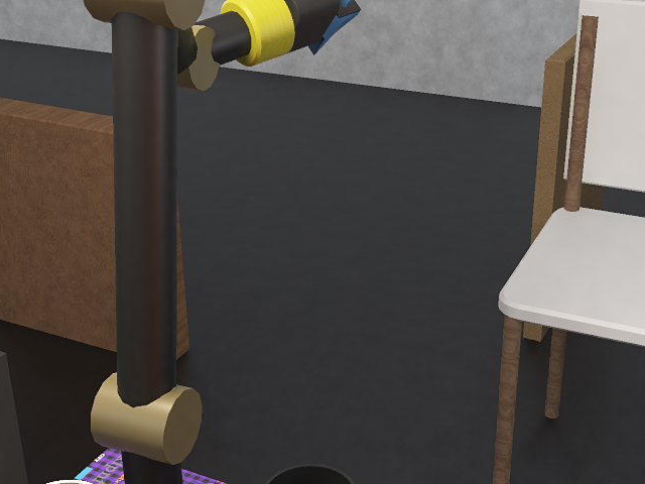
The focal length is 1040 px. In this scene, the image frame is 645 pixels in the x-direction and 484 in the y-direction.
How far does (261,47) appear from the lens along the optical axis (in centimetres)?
96.0

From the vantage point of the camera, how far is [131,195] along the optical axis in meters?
0.706

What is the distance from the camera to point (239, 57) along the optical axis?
0.974m

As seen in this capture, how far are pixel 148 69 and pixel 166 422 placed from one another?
250 millimetres

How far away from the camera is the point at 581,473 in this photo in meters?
1.953

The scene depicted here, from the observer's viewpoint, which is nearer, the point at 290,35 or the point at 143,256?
the point at 143,256

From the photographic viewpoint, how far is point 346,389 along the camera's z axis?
2.219 metres

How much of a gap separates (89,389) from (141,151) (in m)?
1.628

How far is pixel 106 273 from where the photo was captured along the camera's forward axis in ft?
7.478

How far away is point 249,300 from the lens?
2581 millimetres

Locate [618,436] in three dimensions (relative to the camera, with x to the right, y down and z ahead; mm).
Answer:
(587, 385, 2056)

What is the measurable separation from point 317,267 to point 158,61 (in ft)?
6.789

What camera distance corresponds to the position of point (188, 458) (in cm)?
201.4

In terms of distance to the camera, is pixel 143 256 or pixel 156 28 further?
pixel 143 256

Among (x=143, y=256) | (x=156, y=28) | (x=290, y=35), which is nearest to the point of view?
(x=156, y=28)

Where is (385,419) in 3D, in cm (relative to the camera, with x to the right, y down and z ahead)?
(12.8, 36.3, 211.7)

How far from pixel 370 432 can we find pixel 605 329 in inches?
26.46

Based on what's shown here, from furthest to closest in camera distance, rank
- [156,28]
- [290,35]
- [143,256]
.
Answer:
[290,35] → [143,256] → [156,28]

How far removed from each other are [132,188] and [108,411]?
0.564 feet

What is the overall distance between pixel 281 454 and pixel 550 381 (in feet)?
1.826

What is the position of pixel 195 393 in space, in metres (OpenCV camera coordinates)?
(-0.095, 0.113, 0.778)

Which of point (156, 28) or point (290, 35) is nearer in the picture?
point (156, 28)

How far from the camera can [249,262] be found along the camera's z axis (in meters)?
2.772
